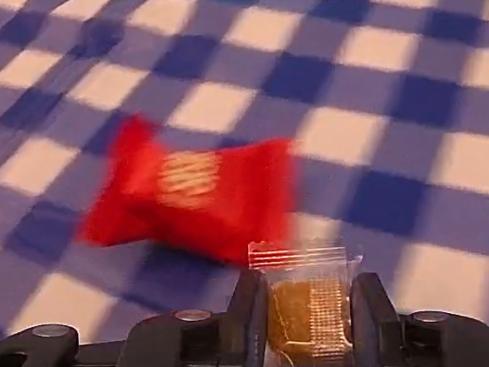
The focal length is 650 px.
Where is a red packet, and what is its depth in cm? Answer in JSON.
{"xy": [211, 203], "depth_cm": 19.7}
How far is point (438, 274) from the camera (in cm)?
19.6
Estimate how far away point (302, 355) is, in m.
0.124
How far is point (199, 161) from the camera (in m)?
0.203
